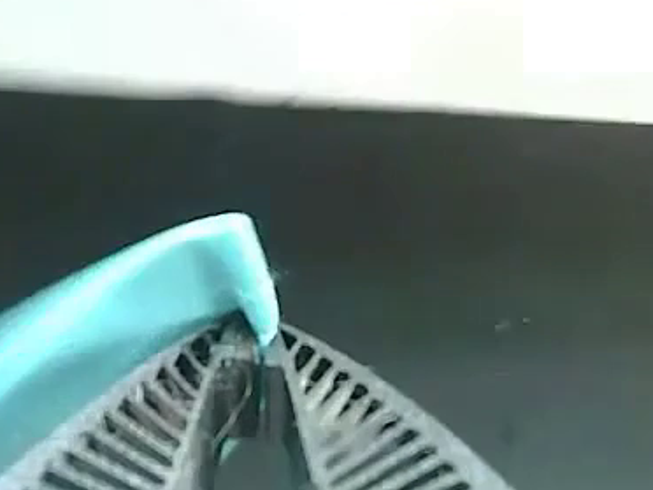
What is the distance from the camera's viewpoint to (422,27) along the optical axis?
0.506m

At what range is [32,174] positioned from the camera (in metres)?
0.424

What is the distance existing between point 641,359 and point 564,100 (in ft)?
0.685

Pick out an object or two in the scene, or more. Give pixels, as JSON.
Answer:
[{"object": "teal shirt", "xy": [37, 346]}]

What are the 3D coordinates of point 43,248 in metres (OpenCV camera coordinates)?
(-0.145, 0.002, 0.403)

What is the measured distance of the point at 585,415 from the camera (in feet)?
1.373

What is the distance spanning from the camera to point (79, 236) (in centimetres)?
41.1

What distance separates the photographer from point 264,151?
18.24 inches

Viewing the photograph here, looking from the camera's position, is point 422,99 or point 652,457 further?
point 422,99

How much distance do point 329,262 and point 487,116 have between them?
16.0 centimetres

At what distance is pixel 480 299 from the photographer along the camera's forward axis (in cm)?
44.2

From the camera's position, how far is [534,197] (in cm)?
48.7

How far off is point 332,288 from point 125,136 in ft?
0.486

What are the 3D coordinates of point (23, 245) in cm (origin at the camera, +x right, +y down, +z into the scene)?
(-15.5, 0.0, 40.1)

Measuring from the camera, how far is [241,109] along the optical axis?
0.477 m
